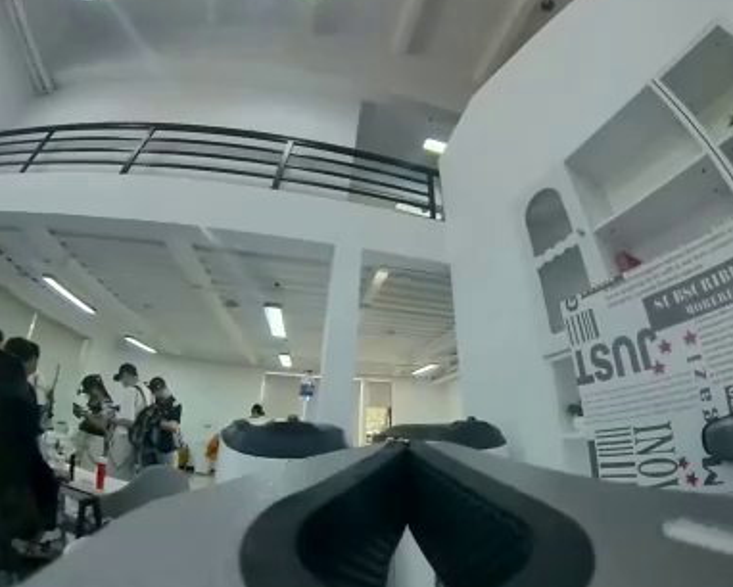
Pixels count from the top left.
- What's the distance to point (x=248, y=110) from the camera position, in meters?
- That's 3.144 meters.
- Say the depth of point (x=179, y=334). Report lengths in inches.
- That's 192.8 inches.
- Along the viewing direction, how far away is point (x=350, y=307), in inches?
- Depth: 81.0 inches.
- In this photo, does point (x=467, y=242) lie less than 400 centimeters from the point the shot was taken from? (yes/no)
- yes
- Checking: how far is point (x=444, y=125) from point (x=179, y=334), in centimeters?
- Approximately 561.8 centimeters.
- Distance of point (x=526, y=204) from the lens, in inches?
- Point (x=526, y=204) sits about 39.5 inches away.
